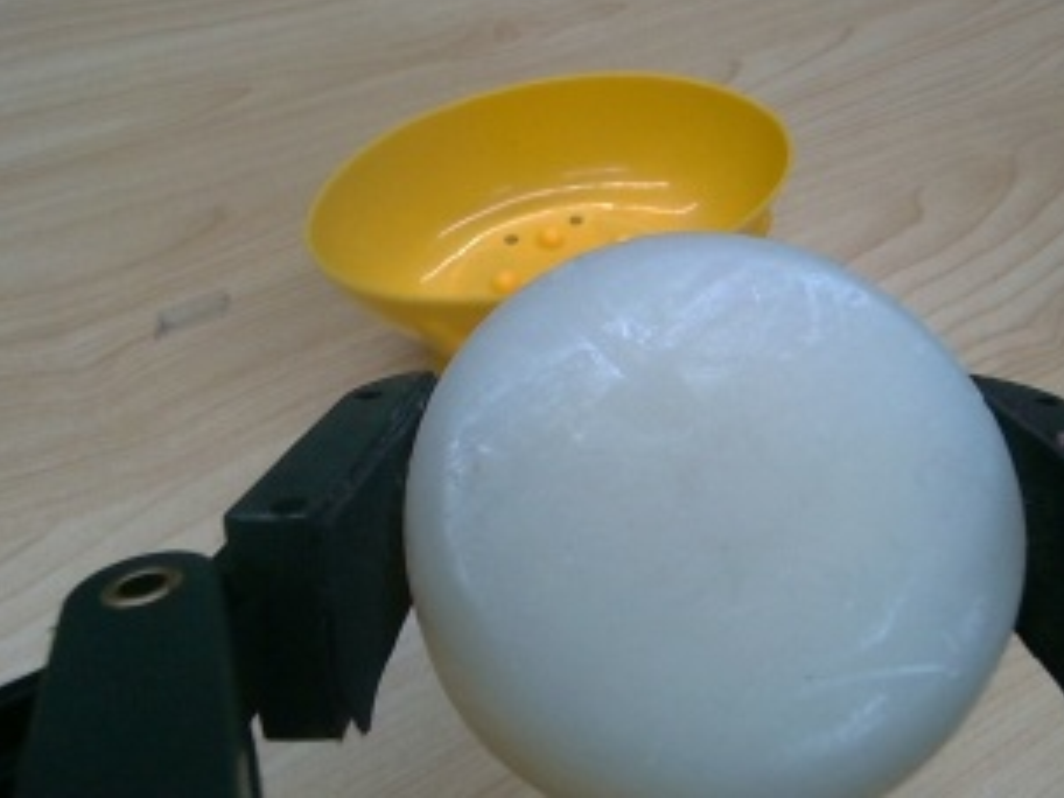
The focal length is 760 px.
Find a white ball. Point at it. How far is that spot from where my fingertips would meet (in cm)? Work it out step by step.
Where the fingertips would meet: at (684, 429), depth: about 11.4 cm
White ball: at (715, 526), depth: about 7.1 cm
Forward = object depth - fingertip depth = 7.1 - 11.4 = -4.3 cm
Right of the fingertips: about -0.1 cm
Down from the fingertips: about 0.6 cm
Straight-line distance = sqrt(forward^2 + right^2 + down^2) = sqrt((-4.3)^2 + (-0.1)^2 + 0.6^2) = 4.3 cm
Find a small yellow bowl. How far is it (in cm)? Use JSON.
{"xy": [561, 166], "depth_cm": 22.3}
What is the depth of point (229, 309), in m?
0.228
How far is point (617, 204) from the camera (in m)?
0.227
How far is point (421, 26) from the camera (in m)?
0.320
